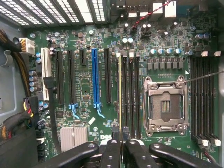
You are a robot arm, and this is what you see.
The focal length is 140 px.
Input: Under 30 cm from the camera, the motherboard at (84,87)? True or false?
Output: True.
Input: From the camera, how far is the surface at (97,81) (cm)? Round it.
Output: Approximately 23 cm.
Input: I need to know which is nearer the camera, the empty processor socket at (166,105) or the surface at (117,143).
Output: The surface at (117,143).
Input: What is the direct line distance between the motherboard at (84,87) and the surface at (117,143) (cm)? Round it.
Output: Approximately 14 cm.
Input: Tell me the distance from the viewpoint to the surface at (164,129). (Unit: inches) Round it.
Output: Approximately 9 in.
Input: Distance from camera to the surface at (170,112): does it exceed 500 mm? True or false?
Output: False.
